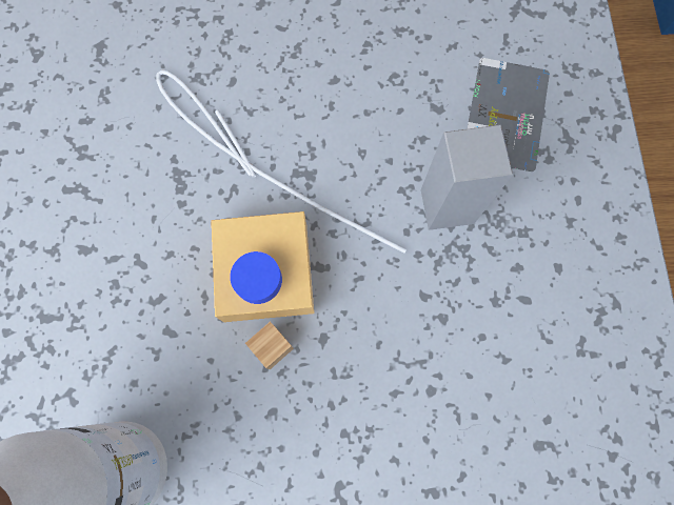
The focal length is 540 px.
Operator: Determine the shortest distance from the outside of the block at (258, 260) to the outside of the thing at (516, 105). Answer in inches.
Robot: 5
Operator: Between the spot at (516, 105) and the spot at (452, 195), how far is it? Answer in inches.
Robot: 5
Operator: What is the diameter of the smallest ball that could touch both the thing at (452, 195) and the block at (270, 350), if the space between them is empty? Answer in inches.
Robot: 5
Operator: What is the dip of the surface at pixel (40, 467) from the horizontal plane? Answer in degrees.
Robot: 61
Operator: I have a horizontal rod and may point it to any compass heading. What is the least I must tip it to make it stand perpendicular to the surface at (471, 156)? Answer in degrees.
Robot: 90
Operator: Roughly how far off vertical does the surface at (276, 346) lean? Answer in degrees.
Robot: 90
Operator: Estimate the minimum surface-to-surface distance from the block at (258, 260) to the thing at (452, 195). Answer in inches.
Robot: 3
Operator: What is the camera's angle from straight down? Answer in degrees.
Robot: 15
